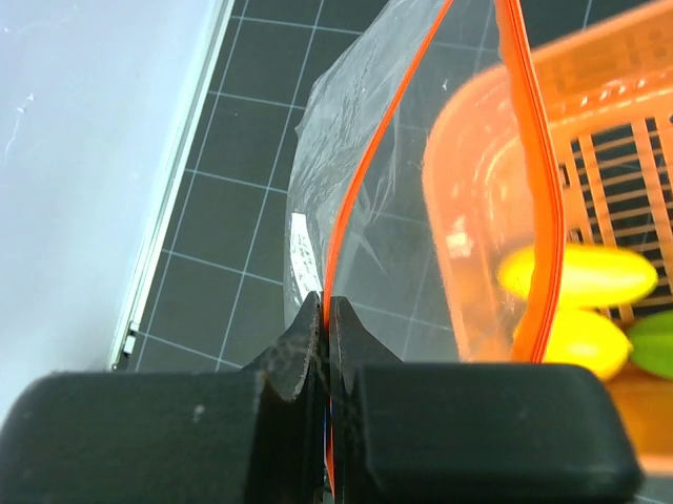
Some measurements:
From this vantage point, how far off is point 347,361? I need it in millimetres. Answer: 85 millimetres
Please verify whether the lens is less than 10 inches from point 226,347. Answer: no
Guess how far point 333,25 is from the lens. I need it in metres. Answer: 0.517 metres
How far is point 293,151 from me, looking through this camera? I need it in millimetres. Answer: 508 millimetres
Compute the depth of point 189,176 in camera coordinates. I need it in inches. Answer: 21.0 inches
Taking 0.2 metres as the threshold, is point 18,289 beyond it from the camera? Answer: yes
